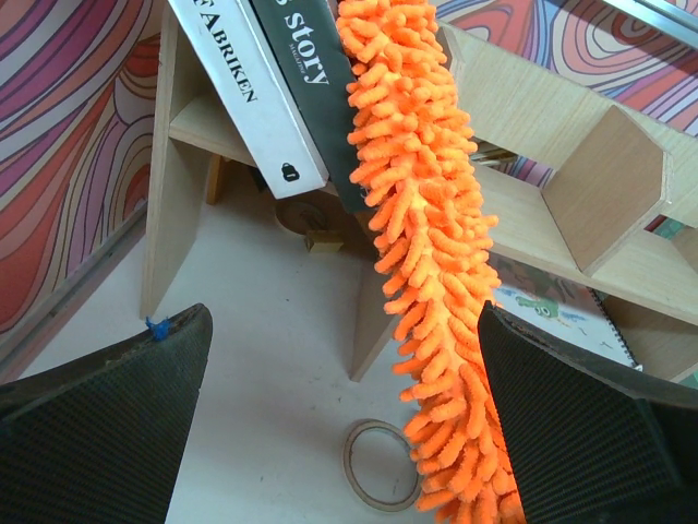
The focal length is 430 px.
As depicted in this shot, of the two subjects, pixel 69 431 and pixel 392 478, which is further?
pixel 392 478

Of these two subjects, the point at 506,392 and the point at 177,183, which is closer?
the point at 506,392

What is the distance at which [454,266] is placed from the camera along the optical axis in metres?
0.23

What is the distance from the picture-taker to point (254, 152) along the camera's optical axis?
0.26 m

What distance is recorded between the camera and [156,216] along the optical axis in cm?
36.1

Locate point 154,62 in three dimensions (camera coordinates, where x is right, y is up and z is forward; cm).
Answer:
(-24.9, 25.3, 54.2)

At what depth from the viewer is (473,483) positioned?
0.662ft

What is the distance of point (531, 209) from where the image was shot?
1.454 feet

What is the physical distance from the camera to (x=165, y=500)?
0.11 m

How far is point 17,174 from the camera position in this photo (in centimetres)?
38.6

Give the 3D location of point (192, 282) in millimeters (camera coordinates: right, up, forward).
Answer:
(-197, -26, 539)

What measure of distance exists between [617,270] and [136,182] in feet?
2.05

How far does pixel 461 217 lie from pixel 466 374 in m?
0.08

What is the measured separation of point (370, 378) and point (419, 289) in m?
0.33

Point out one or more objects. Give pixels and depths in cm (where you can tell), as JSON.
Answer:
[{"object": "duster", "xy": [425, 218], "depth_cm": 23.0}, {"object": "bookshelf", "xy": [545, 109], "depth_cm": 41.9}, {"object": "tape ring", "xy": [380, 467]}]

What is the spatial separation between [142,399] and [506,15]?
731 millimetres

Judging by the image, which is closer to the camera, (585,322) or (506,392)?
(506,392)

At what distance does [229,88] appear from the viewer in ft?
0.78
